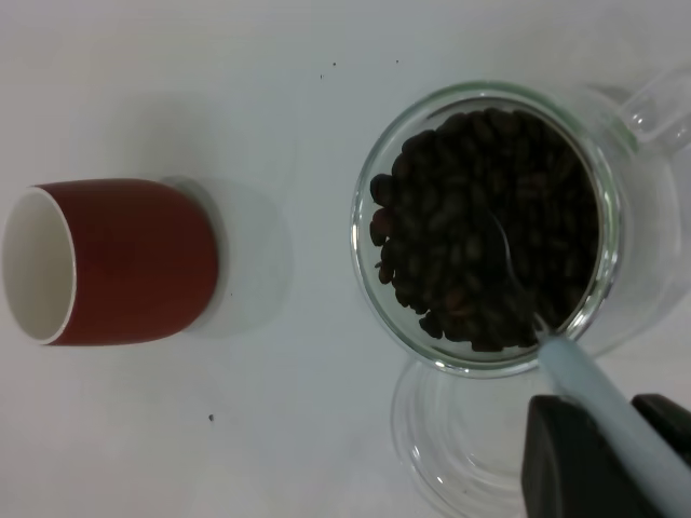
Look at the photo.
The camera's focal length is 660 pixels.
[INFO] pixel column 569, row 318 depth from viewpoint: 18.5 centimeters
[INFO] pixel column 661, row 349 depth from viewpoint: 23.9 centimeters
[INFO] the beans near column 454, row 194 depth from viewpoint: 21.1 centimeters
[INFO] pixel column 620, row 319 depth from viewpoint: 24.8 centimeters
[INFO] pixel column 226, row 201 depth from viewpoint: 37.8 centimeters
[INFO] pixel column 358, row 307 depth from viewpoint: 32.3 centimeters
